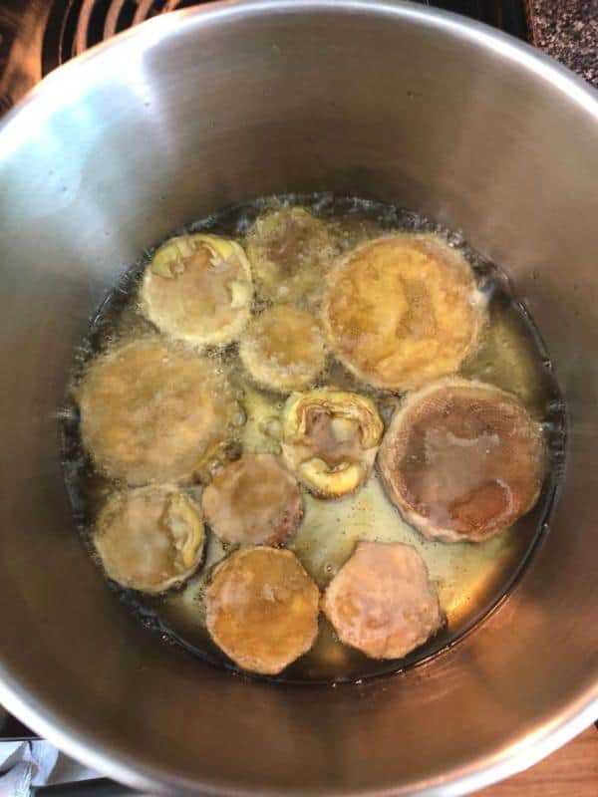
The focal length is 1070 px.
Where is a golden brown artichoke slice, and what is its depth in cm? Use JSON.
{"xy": [198, 290], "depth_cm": 50.8}
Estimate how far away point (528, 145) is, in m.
0.46
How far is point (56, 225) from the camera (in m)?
0.47
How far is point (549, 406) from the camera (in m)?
0.52
